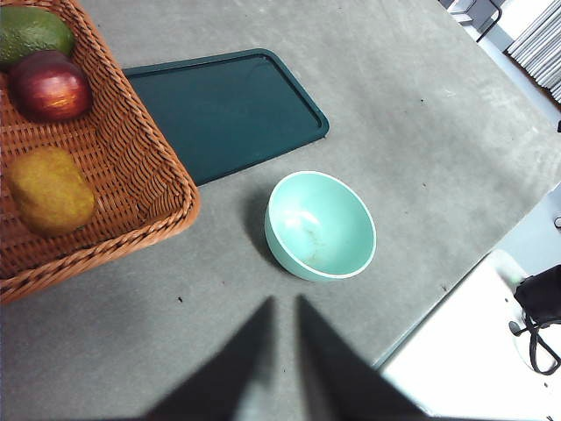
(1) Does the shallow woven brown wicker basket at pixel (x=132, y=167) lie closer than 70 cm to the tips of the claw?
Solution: Yes
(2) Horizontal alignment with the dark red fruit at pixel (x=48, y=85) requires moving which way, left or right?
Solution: Left
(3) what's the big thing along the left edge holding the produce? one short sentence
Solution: It's a shallow woven basket.
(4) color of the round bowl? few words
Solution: Pale mint green
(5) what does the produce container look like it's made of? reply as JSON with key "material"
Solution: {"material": "wicker"}
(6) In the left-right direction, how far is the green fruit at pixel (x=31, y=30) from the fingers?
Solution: Left by 23.0 cm
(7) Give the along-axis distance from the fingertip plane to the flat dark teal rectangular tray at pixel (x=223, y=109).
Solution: Approximately 39.6 cm
